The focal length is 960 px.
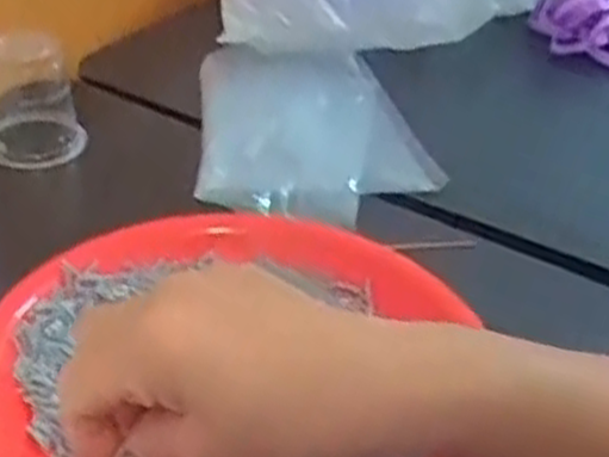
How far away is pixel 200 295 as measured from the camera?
0.32 m

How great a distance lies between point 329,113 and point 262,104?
4.6cm

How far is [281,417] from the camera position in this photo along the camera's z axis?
306 millimetres

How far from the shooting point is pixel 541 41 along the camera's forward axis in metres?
0.82

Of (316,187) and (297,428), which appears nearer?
(297,428)

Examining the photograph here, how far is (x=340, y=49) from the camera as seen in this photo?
70.6cm

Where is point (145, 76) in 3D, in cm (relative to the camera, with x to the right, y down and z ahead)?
(-11.3, -10.8, 69.2)

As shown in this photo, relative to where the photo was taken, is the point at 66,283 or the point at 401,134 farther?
the point at 401,134

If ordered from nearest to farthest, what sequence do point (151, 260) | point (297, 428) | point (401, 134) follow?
point (297, 428) → point (151, 260) → point (401, 134)

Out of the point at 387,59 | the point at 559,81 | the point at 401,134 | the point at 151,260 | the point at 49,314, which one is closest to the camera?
the point at 49,314

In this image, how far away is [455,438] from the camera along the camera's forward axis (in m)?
0.31

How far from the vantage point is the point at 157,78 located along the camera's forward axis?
69.0cm

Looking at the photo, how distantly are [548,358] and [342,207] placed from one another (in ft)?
0.82

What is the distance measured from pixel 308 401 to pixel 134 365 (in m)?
0.06

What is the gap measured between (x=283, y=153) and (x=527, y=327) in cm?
66.5

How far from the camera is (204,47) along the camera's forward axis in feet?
2.23

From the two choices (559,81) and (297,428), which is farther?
(559,81)

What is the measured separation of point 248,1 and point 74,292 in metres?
0.31

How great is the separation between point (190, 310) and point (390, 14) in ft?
1.54

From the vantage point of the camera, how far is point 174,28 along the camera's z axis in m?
0.68

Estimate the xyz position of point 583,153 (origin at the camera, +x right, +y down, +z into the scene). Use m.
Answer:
(0.278, -0.075, 0.969)

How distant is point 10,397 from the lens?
0.41 m

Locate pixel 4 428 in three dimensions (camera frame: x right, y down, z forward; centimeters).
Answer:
(-12.4, 8.3, 39.1)
